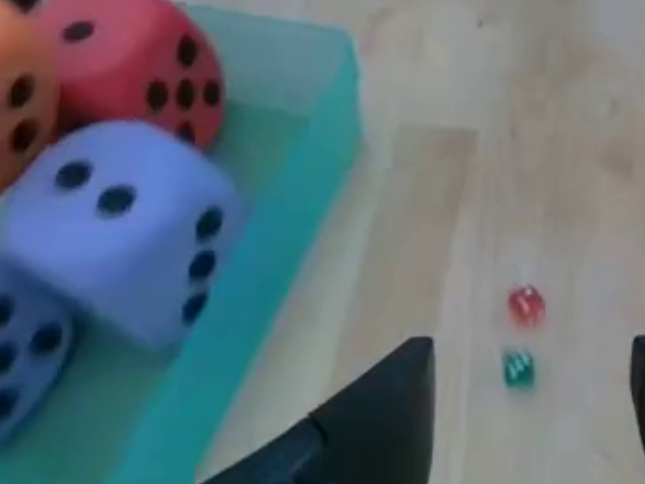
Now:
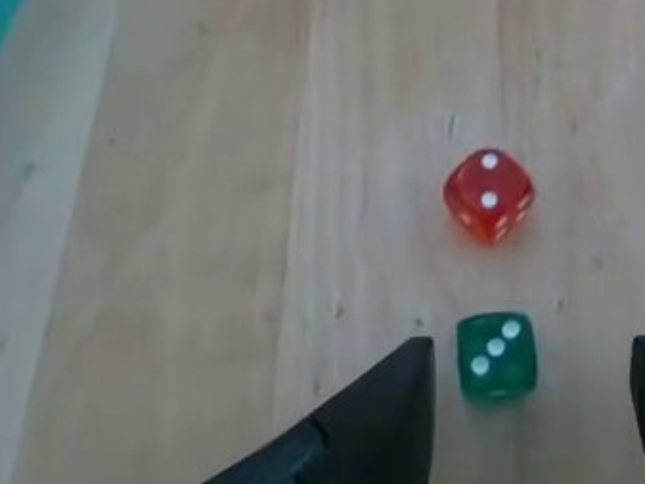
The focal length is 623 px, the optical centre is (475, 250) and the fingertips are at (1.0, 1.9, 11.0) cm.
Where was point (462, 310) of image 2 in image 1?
[507, 352]
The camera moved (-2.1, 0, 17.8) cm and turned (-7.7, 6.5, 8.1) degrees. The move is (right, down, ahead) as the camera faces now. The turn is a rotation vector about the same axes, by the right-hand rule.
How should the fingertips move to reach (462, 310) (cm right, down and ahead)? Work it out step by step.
Same point in image 1: (507, 352)
Lens distortion: too large to triangulate
Depth by eye ≈ 11.6 cm
Right of the camera = (x - centre x) · depth / focal length = (462 - 475) · 11.6 / 623 = -0.2 cm
Down from the camera = (y - centre y) · depth / focal length = (310 - 250) · 11.6 / 623 = 1.1 cm
From the fingertips = (right, down, depth) - fingertips = (-0.2, 1.1, 11.6) - (1.0, 1.9, 11.0) = (-1.2, -0.8, 0.6) cm
Is that point where the fingertips would close? maybe
